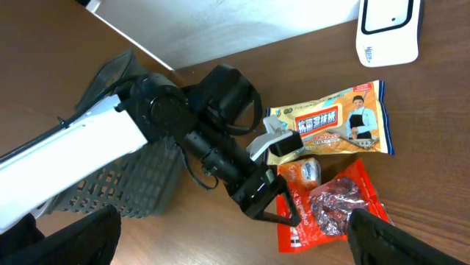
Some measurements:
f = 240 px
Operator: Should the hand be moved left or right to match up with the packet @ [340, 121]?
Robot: Going by the photo, right.
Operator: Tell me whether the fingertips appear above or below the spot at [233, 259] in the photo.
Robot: In the photo, the fingertips are above the spot at [233, 259].
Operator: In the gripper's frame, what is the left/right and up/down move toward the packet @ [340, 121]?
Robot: Move the gripper 181 mm to the right and 81 mm down.
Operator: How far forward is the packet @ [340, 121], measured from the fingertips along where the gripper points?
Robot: 305 mm.
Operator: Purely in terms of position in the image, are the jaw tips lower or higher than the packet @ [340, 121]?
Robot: The jaw tips are lower in the image.
